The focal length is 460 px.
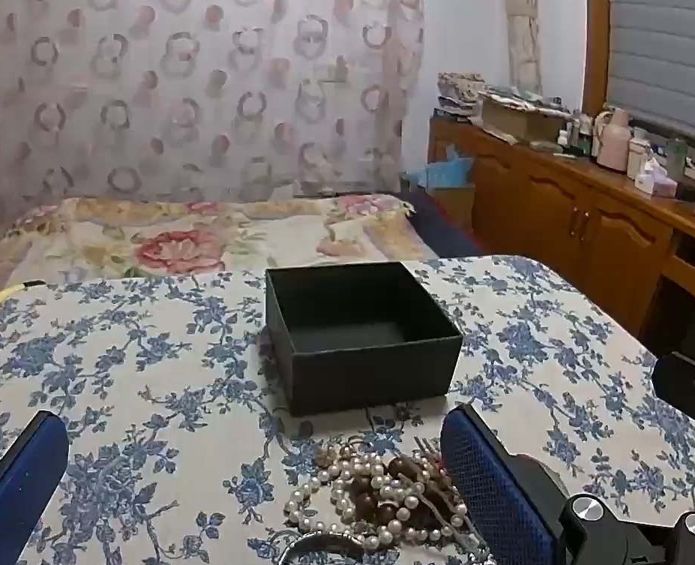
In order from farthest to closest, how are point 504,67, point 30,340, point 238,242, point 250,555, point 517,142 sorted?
point 504,67 > point 517,142 > point 238,242 > point 30,340 > point 250,555

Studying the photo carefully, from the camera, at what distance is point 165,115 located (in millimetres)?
1930

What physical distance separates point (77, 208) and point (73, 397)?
1211 millimetres

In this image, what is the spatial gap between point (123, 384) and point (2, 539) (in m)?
0.291

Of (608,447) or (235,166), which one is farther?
(235,166)

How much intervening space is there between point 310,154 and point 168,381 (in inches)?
80.91

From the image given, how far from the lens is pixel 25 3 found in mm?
1423

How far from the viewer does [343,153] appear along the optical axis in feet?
7.555

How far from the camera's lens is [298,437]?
306 millimetres

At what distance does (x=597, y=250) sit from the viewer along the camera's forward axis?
1.457m

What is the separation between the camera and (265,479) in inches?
10.57

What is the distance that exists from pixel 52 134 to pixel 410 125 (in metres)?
1.826

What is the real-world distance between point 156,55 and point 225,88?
14.41 inches

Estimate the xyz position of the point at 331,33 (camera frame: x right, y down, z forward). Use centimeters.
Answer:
(-3.3, -120.2, 201.3)

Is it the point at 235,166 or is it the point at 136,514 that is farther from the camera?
the point at 235,166

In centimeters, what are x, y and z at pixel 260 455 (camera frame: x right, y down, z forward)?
(-5.4, 11.4, 28.5)

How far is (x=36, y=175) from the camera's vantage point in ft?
5.920

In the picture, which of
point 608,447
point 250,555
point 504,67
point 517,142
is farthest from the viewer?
point 504,67

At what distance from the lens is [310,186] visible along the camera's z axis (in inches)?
92.17

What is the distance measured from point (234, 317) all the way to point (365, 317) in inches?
4.93

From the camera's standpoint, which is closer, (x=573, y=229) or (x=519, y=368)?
(x=519, y=368)

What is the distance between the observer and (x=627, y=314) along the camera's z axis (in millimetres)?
1347

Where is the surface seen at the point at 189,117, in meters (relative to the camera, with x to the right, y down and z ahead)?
(-0.719, -0.783, 1.979)
